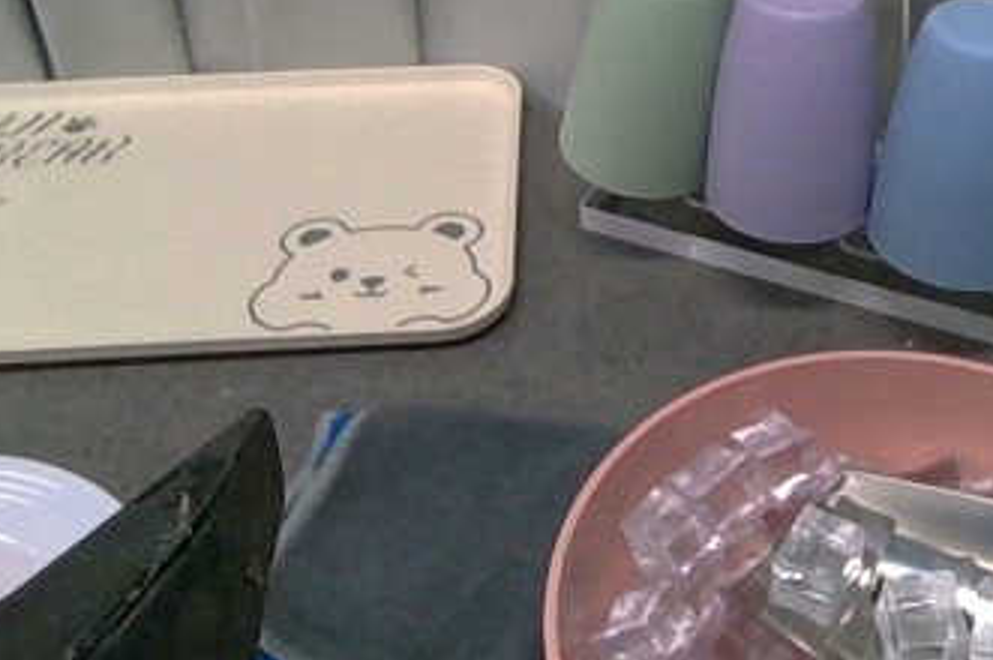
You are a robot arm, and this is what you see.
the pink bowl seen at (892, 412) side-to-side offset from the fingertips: 7.2 cm right
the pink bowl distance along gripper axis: 23.0 cm
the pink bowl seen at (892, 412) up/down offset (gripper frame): 19.9 cm down
